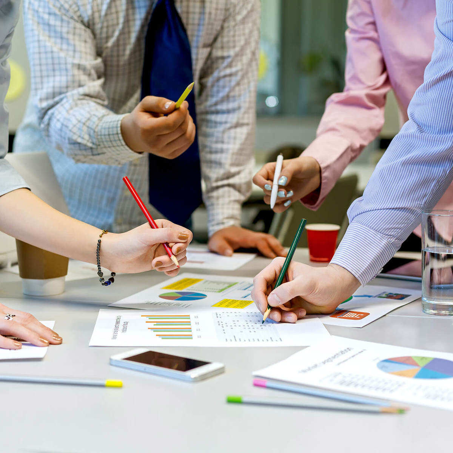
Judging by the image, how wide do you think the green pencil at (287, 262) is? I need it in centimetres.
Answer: Around 0.7 cm across.
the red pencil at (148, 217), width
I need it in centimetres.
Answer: Roughly 0.7 cm.
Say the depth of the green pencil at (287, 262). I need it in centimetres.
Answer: 110.2 cm.
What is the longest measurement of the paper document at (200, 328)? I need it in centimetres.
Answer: Around 27.7 cm long.
